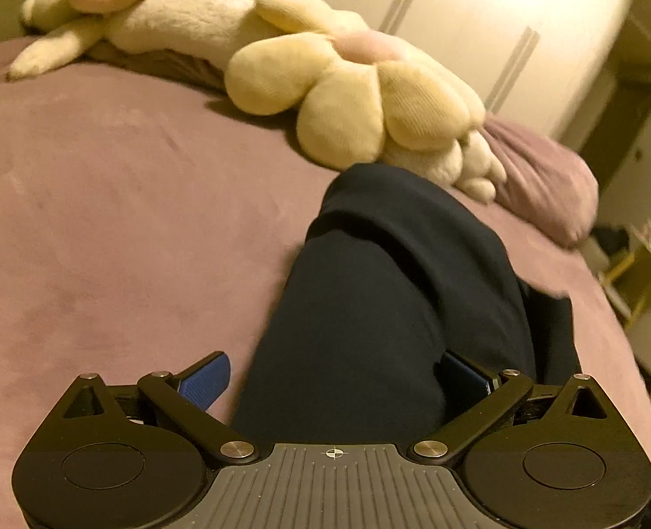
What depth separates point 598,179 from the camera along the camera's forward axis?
91.28 inches

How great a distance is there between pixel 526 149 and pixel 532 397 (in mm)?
845

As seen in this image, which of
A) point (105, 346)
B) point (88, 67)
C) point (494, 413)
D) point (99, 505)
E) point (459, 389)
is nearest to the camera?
point (99, 505)

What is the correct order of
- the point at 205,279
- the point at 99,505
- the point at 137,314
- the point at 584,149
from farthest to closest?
1. the point at 584,149
2. the point at 205,279
3. the point at 137,314
4. the point at 99,505

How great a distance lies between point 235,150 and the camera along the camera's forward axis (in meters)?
0.432

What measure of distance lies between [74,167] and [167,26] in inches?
19.11

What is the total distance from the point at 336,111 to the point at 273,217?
24.1 centimetres

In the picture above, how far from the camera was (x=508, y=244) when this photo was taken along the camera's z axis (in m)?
0.551

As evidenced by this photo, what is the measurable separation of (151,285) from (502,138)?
846mm

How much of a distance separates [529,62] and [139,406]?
230.9 centimetres

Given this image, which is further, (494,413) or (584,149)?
(584,149)

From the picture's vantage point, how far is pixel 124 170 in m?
0.304

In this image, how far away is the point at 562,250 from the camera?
71.1 cm

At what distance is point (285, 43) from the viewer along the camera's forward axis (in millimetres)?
472

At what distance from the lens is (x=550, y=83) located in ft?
4.837

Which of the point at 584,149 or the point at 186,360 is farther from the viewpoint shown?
the point at 584,149

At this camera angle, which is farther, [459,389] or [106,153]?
[106,153]

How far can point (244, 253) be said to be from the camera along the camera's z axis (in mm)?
287

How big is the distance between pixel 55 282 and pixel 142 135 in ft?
0.905

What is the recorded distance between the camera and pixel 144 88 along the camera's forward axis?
51.1 centimetres

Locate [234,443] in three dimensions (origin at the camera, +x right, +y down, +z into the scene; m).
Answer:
(-0.020, 0.039, 0.062)

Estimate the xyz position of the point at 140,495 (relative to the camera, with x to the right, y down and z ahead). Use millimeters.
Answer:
(-33, 41, 41)

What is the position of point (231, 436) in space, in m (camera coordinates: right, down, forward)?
(-0.021, 0.039, 0.065)
